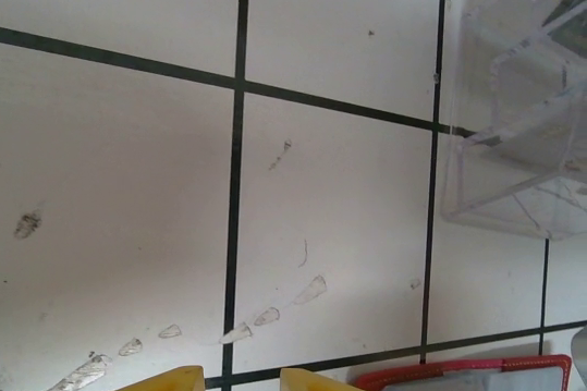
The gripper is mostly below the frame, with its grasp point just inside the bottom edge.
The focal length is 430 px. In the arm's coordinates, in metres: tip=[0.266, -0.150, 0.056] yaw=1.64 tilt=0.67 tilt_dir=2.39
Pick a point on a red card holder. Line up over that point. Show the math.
Red card holder: at (373, 380)
Spot straight below the gripper: (164, 337)
Gap right in the picture: about 0.089 m
Gap up in the picture: about -0.030 m
Picture right, in the arm's axes = (cos(yaw), sin(yaw)) = (cos(1.64), sin(1.64)) = (-0.069, 0.998)
Picture up, in the arm's axes = (-sin(yaw), cos(yaw)) = (-0.998, -0.069)
Move = gap right * picture right + gap up * picture up = 0.089 * (-0.069, 0.998) + (-0.030) * (-0.998, -0.069) = (0.024, 0.091) m
New position = tip + move = (0.266, -0.150) + (0.024, 0.091) = (0.290, -0.059) m
Length of the move = sqrt(0.024^2 + 0.091^2) = 0.094 m
Lined up to begin with (within 0.02 m)? 0.094 >= 0.02, so no
